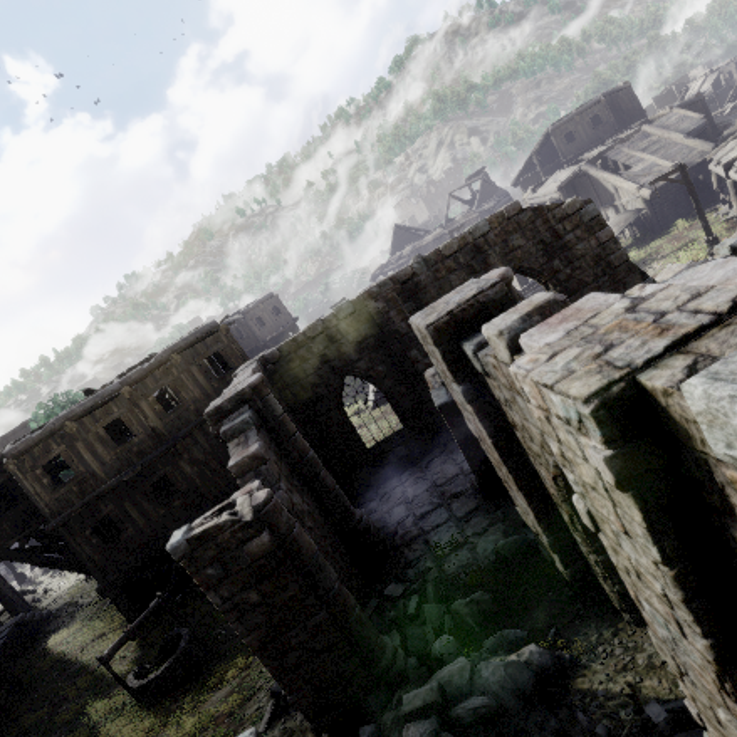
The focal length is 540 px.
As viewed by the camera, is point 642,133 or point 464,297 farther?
point 642,133

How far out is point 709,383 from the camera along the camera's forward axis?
2538mm

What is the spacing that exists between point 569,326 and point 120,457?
19.4 meters

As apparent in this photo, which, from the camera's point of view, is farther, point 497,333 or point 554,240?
point 554,240

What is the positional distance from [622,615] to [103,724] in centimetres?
1341

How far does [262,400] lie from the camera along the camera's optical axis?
44.4 ft

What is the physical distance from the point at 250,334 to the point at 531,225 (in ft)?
101

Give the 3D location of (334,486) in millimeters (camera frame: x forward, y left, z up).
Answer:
(14242, 902, -3170)

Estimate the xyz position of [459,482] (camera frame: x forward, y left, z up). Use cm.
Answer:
(1590, -270, -344)

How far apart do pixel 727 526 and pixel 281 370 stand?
1574cm

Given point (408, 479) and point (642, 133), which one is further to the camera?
point (642, 133)

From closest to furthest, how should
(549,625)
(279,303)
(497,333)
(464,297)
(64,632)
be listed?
(497,333) < (464,297) < (549,625) < (64,632) < (279,303)

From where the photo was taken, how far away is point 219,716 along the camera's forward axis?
11.6 m

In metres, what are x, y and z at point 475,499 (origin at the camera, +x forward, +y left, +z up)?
(14.57, -2.94, -3.62)

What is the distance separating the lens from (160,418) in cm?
2067

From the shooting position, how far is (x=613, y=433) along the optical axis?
3.27m

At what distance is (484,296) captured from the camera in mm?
7766

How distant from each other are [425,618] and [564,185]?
35.0m

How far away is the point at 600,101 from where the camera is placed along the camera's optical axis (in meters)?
46.4

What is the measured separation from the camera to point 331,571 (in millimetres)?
8949

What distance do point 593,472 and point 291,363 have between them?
48.7ft

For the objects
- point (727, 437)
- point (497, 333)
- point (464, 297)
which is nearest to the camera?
point (727, 437)

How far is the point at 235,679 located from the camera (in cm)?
1310
